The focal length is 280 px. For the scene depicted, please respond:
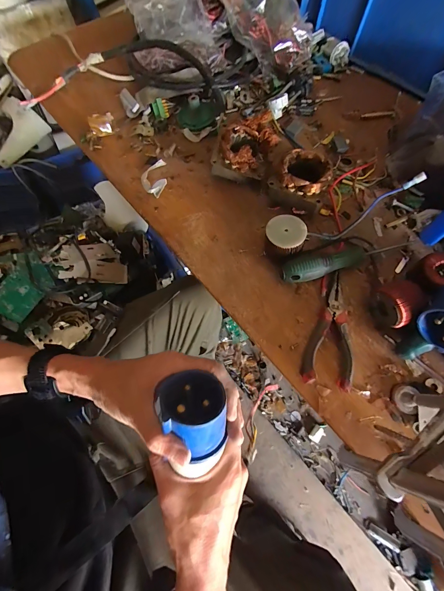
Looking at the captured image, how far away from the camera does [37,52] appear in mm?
610

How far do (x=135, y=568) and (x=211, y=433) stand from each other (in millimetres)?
307

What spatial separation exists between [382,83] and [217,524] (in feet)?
2.462

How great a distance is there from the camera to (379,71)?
0.543 m

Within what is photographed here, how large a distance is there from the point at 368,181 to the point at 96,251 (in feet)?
1.927

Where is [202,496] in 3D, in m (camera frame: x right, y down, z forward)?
(-0.018, 0.181, 0.248)

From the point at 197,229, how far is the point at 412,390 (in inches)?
13.25

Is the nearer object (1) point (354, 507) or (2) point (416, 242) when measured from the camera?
(2) point (416, 242)

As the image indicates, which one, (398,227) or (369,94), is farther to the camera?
(369,94)

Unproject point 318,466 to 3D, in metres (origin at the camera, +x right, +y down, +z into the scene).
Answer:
(0.320, 0.569, 0.913)

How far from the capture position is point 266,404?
0.989 meters

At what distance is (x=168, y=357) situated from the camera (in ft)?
0.864

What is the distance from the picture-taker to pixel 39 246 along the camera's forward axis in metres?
0.646

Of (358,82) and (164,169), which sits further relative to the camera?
(358,82)

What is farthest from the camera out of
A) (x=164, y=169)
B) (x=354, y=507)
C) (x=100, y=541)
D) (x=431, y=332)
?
(x=354, y=507)

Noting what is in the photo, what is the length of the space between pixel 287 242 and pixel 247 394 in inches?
30.22

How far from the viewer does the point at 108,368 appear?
27.7cm

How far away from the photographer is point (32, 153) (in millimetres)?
1003

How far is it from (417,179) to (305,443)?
2.930 ft

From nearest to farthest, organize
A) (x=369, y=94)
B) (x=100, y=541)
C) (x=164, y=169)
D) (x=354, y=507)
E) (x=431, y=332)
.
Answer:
(x=431, y=332) → (x=100, y=541) → (x=164, y=169) → (x=369, y=94) → (x=354, y=507)

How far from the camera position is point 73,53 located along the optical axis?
0.587 m

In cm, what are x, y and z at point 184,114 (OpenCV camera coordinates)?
(-6.9, -32.9, 50.1)

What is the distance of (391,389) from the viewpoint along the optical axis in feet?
1.047
